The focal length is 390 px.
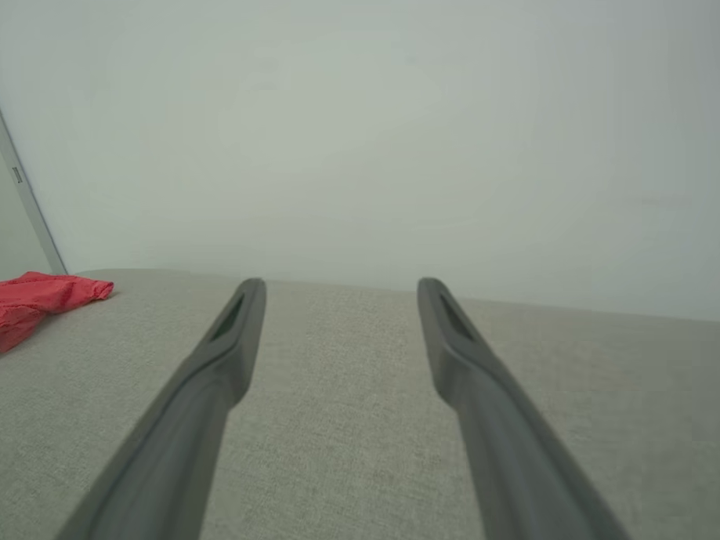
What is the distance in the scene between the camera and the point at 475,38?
496 millimetres

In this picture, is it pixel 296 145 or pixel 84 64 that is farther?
pixel 84 64

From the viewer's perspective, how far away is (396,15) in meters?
0.51

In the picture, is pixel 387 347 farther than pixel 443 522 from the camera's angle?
Yes

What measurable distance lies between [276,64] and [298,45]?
46mm

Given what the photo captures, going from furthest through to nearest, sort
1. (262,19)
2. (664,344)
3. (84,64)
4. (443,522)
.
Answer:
(84,64), (262,19), (664,344), (443,522)

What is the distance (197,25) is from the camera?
60.1 centimetres

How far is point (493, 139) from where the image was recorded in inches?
21.23

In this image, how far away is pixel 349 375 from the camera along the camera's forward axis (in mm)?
320

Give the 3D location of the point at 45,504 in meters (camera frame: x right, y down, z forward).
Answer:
(-0.206, 0.154, 0.230)

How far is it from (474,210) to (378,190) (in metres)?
0.15

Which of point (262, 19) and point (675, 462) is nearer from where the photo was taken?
point (675, 462)

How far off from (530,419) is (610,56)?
0.56 metres

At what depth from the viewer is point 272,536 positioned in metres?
0.21

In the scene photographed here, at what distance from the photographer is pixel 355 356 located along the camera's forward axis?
34.4cm

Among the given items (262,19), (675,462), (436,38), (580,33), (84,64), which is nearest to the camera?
(675,462)

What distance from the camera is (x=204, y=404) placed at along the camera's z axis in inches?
2.81

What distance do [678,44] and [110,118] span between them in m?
0.92

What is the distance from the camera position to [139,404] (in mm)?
303

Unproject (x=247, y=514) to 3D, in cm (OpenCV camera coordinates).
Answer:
(-6.6, 14.4, 21.9)

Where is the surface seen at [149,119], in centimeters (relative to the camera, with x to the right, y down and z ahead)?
(-40.5, -29.0, 70.3)

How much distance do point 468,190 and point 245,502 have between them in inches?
19.53

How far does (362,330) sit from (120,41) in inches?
27.66
